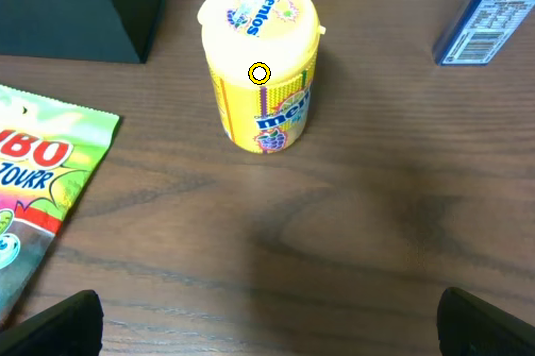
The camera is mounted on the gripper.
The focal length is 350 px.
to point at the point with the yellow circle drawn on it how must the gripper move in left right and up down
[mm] 3 to the left, 54 up
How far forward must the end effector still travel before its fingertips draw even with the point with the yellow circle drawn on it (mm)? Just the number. 92
